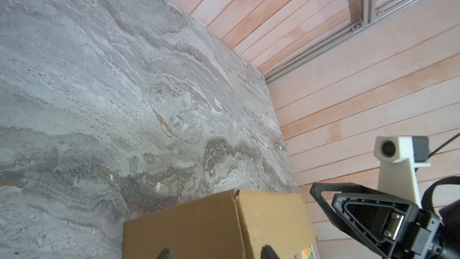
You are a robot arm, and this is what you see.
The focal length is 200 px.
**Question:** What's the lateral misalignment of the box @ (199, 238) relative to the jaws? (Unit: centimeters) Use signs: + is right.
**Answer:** -1.2

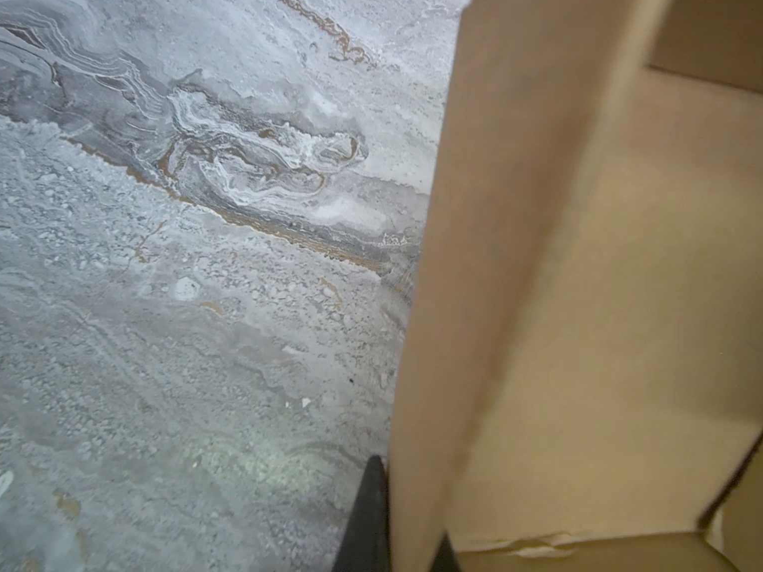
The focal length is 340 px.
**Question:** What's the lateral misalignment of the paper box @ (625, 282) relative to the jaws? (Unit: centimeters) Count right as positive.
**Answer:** +9.0

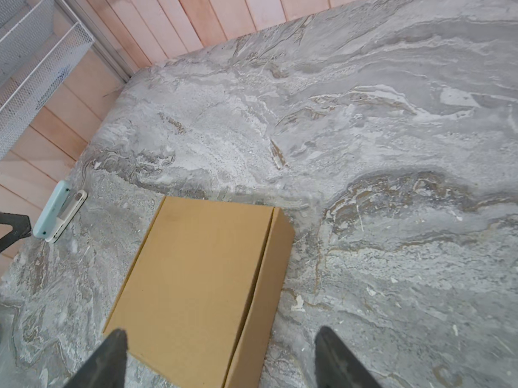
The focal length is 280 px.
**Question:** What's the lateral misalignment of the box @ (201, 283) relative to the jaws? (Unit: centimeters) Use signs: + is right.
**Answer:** -2.1

